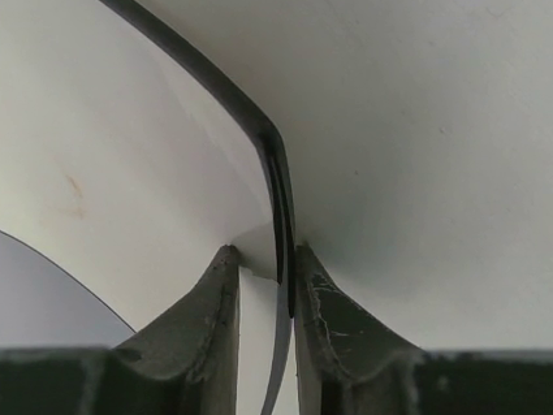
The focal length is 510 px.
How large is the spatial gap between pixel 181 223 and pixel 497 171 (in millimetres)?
113

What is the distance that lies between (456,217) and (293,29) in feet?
0.168

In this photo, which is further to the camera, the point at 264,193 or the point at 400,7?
the point at 264,193

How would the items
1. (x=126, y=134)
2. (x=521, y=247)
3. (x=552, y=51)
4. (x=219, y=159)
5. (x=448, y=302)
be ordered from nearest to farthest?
1. (x=552, y=51)
2. (x=521, y=247)
3. (x=448, y=302)
4. (x=219, y=159)
5. (x=126, y=134)

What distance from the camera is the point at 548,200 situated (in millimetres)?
88

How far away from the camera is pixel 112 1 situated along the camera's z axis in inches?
5.28

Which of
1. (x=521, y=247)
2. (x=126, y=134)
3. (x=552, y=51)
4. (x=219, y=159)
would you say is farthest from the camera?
(x=126, y=134)

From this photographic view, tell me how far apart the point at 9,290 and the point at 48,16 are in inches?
8.78

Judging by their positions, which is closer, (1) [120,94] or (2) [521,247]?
(2) [521,247]

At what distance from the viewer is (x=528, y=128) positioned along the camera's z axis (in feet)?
0.271

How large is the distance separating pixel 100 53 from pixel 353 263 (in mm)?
96

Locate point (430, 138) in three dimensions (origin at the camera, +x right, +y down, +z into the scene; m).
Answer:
(0.029, -0.013, 0.097)

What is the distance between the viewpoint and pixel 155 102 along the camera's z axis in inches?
5.75

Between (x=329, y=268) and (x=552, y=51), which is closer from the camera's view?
(x=552, y=51)

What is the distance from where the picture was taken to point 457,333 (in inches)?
4.95

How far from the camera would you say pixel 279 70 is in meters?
0.112

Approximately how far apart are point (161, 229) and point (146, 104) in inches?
2.19

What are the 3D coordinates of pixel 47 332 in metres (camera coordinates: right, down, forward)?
(-0.144, 0.079, 0.319)

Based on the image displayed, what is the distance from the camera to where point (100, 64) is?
153 mm

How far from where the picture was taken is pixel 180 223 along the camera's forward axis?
6.98 inches

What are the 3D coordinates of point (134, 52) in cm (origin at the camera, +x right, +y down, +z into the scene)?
(-4.0, -4.3, 14.0)

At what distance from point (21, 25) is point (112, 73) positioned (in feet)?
0.139

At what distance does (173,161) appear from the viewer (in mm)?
158
